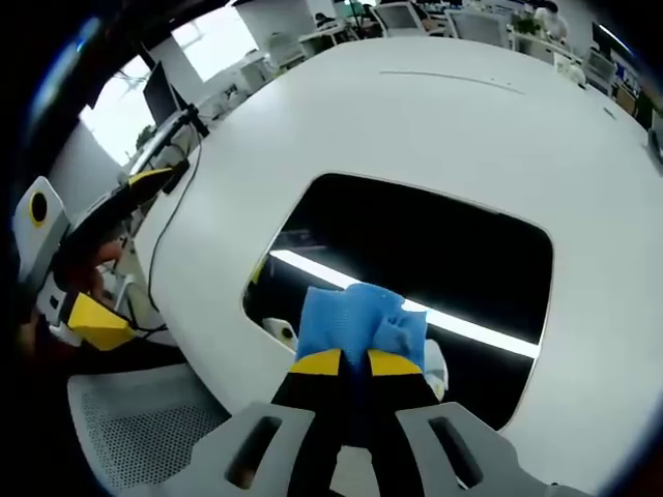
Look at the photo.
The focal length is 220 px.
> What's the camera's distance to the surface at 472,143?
18.5 centimetres
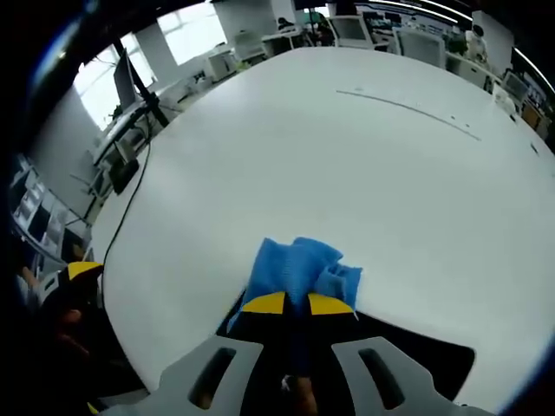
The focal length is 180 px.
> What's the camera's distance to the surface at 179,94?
316.2 centimetres
